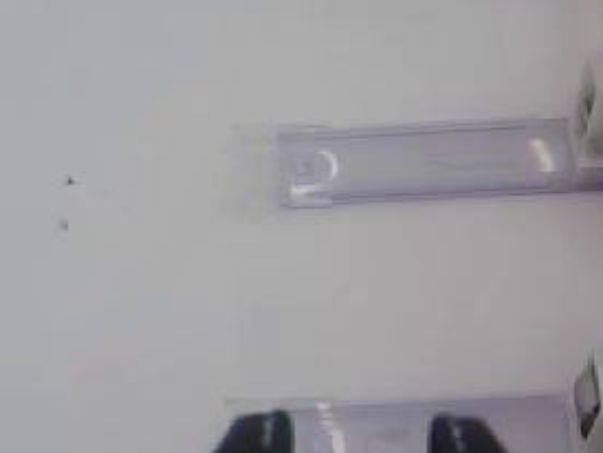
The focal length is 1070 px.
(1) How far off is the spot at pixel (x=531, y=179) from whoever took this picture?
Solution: approximately 38.7 cm
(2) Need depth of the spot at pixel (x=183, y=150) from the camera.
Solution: approximately 40.9 cm
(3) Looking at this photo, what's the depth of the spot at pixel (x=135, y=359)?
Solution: approximately 35.8 cm
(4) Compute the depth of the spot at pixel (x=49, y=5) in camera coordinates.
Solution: approximately 46.1 cm
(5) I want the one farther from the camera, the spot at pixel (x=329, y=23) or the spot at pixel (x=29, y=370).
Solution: the spot at pixel (x=329, y=23)
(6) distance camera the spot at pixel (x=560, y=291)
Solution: approximately 36.0 cm
